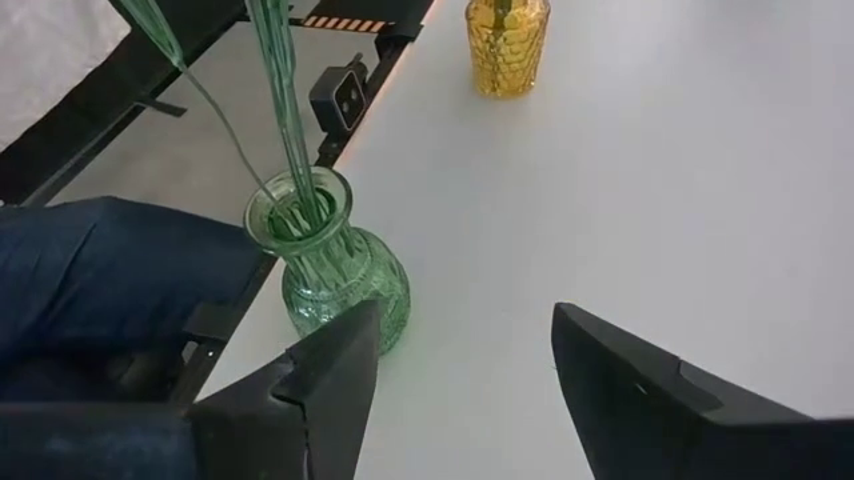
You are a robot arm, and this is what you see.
Which is it in the photo: is the yellow vase at 505,22 to the left or to the right of the green vase at 344,268? Format: JSON
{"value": "right"}

Which is it for the yellow vase at 505,22 to reach the green vase at 344,268: farther from the camera, or closer to it? Format: JSON
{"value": "closer"}

In the displayed image, does the yellow vase at 505,22 lie down or up relative to the green vase at 344,268? Format: JSON
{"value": "up"}

